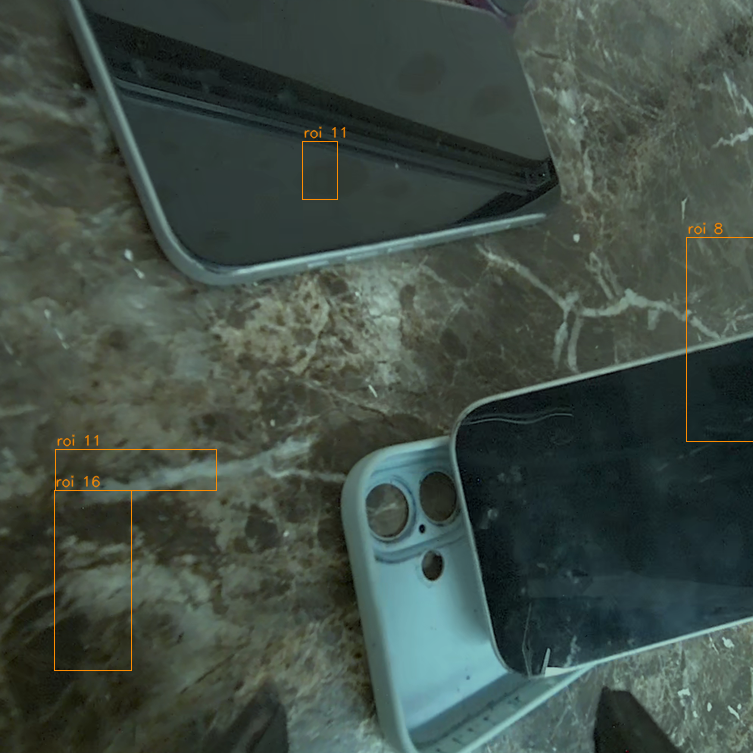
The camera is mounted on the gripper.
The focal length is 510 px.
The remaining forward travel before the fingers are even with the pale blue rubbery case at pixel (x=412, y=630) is 37 mm.
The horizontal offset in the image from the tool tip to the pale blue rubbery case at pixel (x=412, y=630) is 6 mm left.
